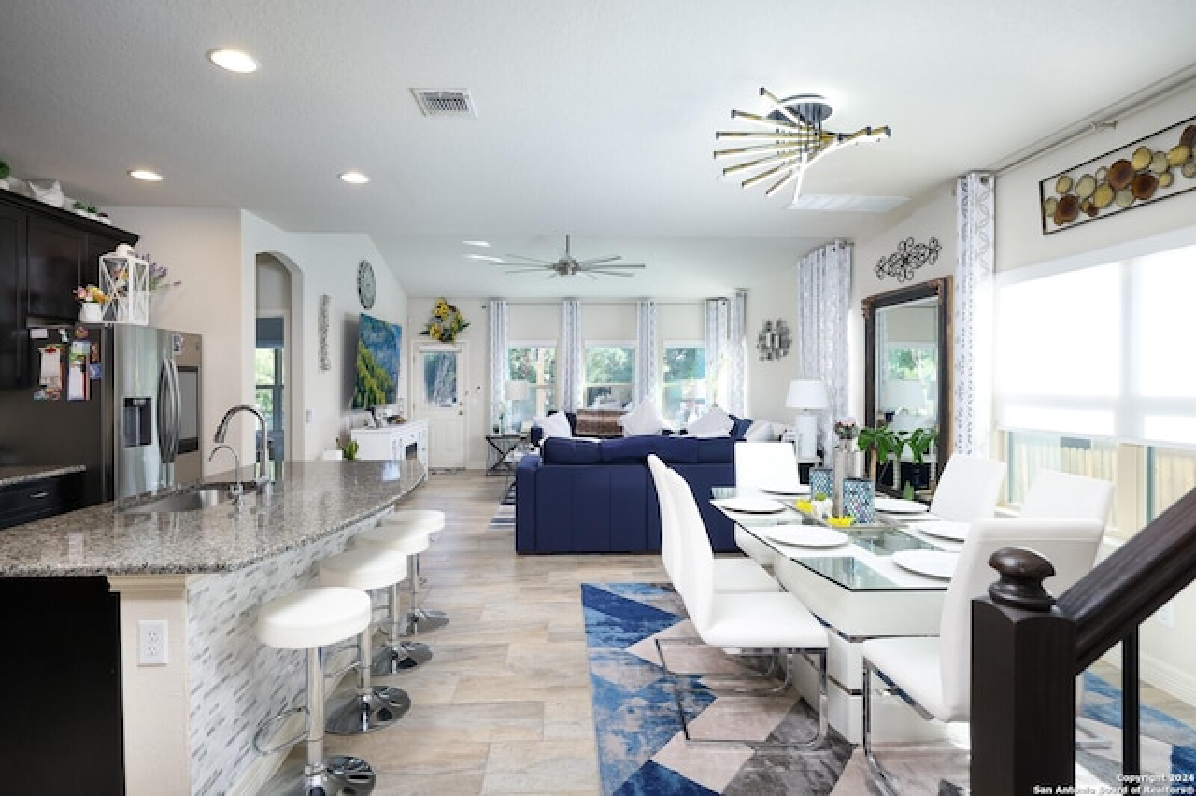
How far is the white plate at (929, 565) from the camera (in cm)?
204.9
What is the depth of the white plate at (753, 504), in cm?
287.9
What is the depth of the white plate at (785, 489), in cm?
332.1
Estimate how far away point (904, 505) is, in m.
2.949
